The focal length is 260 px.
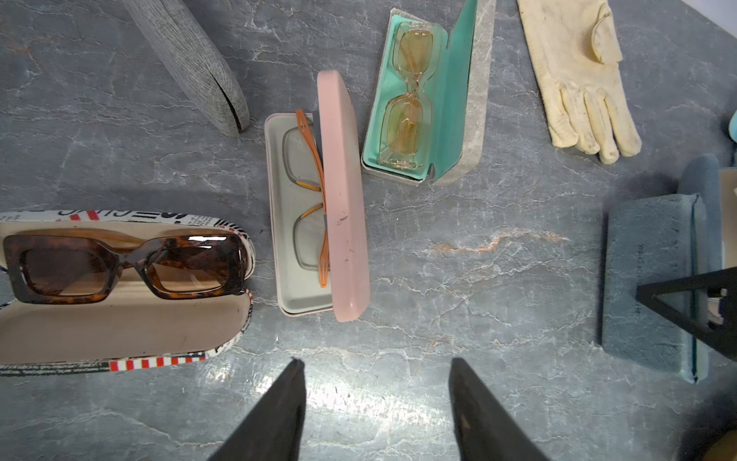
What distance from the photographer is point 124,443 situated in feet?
0.640

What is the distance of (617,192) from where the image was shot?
1.064ft

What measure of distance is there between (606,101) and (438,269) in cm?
30.1

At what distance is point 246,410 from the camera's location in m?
0.214

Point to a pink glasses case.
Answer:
(343, 199)

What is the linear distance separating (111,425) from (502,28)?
1.714ft

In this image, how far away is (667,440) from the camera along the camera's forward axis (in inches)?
11.87

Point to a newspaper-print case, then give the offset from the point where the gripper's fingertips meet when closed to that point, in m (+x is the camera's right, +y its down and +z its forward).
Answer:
[120, 319], offset (-0.178, 0.011, 0.088)

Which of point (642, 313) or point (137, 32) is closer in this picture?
point (137, 32)

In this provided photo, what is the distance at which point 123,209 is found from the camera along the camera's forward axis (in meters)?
0.210

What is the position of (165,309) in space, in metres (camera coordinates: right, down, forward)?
(-0.153, 0.058, 0.192)

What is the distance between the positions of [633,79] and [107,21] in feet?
1.971

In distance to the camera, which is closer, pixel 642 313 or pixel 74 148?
pixel 74 148

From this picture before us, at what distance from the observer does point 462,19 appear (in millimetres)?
238

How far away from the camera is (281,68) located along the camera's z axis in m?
0.249

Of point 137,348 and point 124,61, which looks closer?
point 137,348

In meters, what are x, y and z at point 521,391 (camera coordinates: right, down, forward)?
(0.157, 0.160, 0.268)

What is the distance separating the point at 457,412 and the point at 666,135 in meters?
0.507

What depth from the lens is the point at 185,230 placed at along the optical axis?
174mm
